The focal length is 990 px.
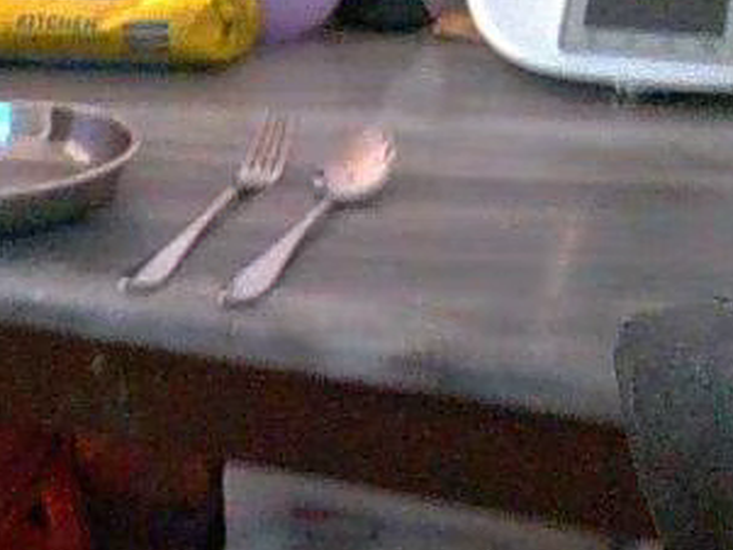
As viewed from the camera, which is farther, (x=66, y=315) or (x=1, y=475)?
(x=1, y=475)

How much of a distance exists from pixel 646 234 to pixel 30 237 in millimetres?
274

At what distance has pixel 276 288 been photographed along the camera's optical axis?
39.1 cm

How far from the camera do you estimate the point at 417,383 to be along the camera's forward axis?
1.152 ft

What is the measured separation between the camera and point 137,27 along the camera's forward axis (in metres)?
0.675

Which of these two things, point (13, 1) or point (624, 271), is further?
point (13, 1)

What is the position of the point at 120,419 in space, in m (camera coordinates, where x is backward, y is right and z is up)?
(-0.391, -0.101, -0.059)

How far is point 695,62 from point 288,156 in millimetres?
279

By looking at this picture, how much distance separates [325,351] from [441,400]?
0.045 m

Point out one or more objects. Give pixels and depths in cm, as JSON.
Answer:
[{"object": "fork", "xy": [210, 208], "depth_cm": 45.0}, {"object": "spoon", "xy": [317, 210], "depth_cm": 45.6}]

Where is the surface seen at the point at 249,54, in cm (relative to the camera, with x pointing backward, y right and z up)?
(-75.0, -9.1, 16.8)

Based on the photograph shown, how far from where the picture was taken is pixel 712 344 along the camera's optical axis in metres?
0.090

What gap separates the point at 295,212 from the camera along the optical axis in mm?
458

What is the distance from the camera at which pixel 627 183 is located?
0.511m

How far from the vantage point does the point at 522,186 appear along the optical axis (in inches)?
19.71

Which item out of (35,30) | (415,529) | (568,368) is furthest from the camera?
(415,529)

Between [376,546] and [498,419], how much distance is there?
591 mm

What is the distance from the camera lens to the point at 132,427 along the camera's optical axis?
1.284ft
